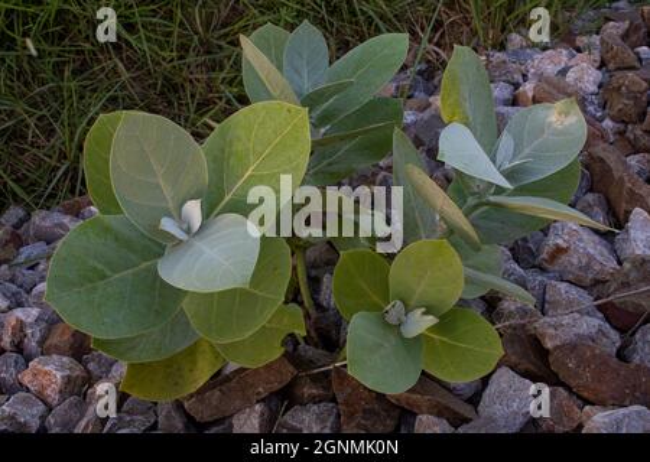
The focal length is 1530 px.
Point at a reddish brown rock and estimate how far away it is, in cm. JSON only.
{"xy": [237, 390], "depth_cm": 188.1}
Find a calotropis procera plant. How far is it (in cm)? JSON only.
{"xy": [182, 246], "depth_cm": 166.3}
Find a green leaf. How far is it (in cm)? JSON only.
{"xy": [110, 280], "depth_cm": 166.1}
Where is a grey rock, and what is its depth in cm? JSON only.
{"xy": [577, 332], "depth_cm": 191.4}
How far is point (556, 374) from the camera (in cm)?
188.5
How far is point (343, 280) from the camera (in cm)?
175.7
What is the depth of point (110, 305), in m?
1.654
